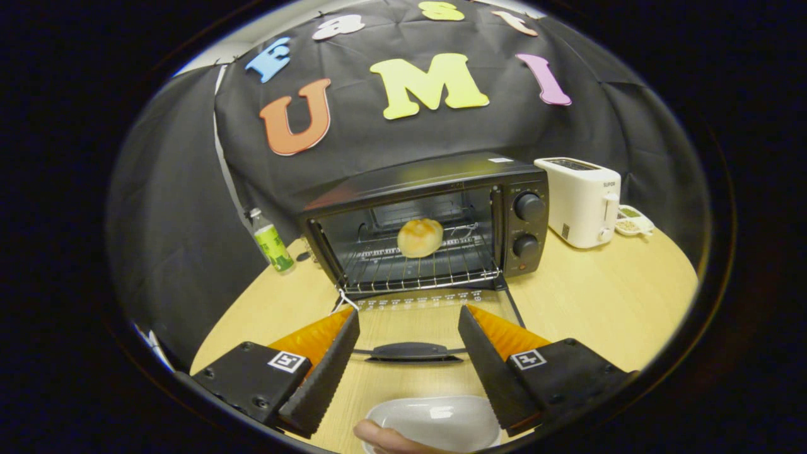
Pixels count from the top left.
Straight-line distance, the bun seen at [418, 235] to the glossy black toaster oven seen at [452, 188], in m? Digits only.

0.09

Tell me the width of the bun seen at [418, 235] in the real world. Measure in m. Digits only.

0.06

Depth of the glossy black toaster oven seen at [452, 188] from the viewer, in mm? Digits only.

216

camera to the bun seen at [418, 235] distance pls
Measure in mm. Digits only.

279

